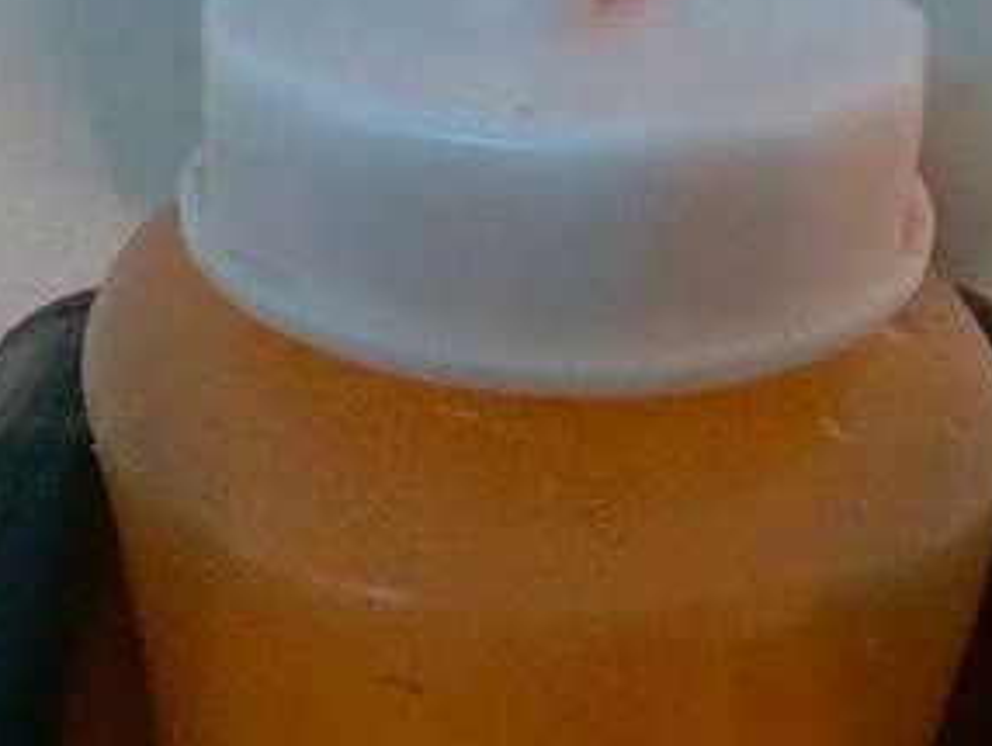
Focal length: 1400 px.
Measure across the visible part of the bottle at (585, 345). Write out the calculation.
Actual size ≈ 4.6 cm
Edge pixels: (90, 422), (947, 290)
Apparent size = √((947 - 90)² + (422 - 290)²) = 867 px
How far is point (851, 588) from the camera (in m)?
0.061
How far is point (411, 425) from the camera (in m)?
0.063
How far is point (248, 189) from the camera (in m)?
0.065
